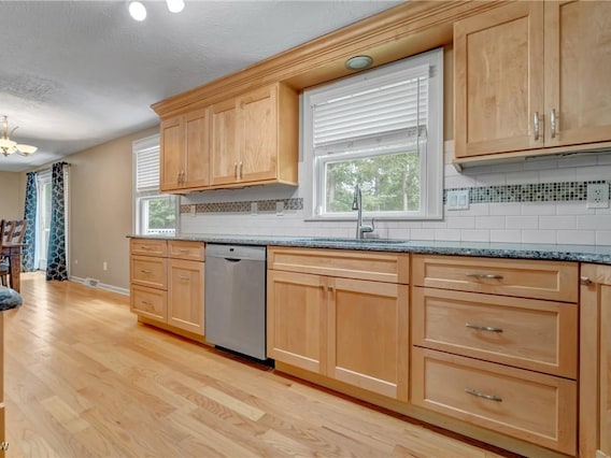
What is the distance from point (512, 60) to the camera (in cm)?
169

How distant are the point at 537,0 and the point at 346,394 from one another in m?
2.32

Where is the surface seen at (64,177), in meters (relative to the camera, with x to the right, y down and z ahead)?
(-4.34, -0.92, 5.63)

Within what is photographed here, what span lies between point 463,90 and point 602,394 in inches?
59.6

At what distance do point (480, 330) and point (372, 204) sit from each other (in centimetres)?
119

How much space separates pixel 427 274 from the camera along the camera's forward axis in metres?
1.64

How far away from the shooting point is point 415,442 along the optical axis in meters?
1.57

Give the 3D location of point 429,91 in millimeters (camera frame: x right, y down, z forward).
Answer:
(826, -915, 2190)

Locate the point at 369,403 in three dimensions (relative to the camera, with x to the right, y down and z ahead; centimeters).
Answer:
(37, 101, 188)

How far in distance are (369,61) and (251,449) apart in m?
2.43

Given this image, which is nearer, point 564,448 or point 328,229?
point 564,448

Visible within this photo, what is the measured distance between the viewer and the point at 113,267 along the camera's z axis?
4786mm

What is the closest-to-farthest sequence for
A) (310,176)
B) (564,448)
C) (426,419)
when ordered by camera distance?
1. (564,448)
2. (426,419)
3. (310,176)

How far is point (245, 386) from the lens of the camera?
2.03m

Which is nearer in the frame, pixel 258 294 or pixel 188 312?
pixel 258 294

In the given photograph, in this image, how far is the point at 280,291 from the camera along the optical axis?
2155 millimetres

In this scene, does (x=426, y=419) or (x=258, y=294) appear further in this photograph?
(x=258, y=294)

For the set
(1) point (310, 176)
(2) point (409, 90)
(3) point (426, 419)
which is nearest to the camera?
(3) point (426, 419)

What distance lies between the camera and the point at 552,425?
1380mm

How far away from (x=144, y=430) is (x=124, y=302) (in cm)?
298

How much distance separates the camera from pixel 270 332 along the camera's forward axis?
7.25 feet

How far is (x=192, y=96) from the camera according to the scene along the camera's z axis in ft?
10.0

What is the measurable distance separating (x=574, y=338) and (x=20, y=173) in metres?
9.85
